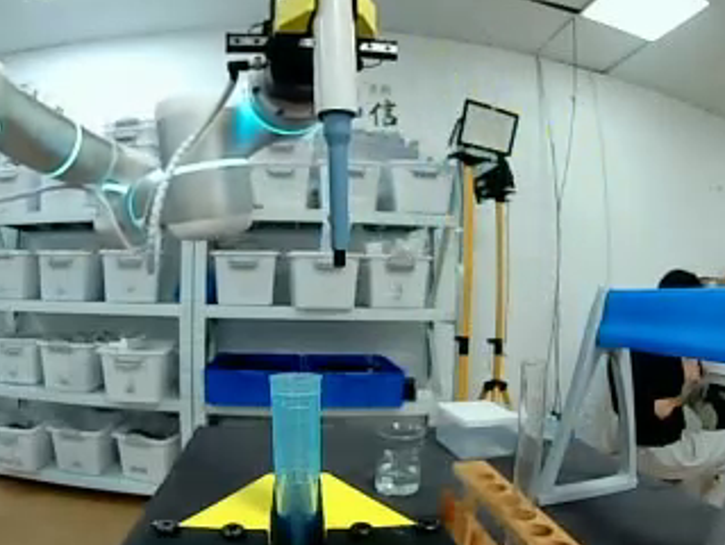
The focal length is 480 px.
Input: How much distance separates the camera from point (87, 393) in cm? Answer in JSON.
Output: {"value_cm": 180}
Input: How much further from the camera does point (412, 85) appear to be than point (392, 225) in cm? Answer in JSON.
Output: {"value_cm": 52}
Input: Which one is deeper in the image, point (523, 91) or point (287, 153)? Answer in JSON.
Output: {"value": "point (523, 91)"}
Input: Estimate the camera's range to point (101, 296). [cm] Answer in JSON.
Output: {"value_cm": 199}
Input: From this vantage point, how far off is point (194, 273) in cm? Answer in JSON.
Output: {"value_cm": 194}
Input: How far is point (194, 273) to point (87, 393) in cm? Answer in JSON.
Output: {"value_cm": 73}
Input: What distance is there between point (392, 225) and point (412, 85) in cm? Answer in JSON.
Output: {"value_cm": 106}
